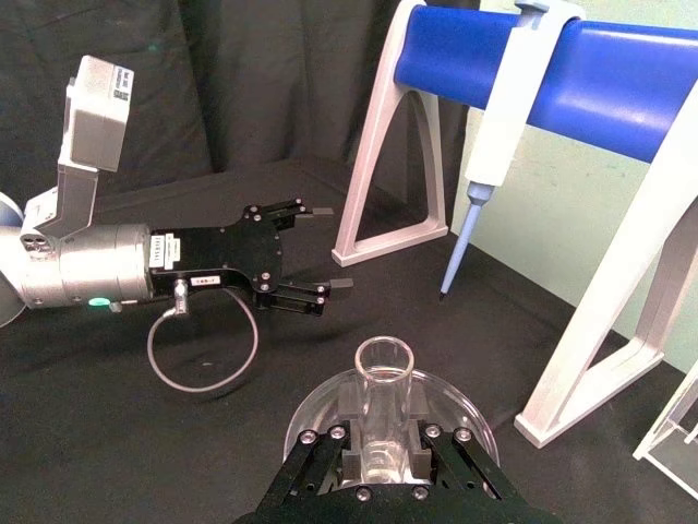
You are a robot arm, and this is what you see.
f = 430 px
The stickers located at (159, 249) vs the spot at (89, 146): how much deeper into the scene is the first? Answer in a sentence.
The stickers located at (159, 249) is farther from the camera than the spot at (89, 146) by 10.4 centimeters.

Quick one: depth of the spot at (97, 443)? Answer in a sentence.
The spot at (97, 443) has a depth from the camera of 31.9 centimeters.

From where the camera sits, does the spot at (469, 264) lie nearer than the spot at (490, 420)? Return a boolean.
False

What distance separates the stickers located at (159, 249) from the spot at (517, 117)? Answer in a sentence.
distance from the stickers located at (159, 249) to the spot at (517, 117) is roughly 27.1 centimeters

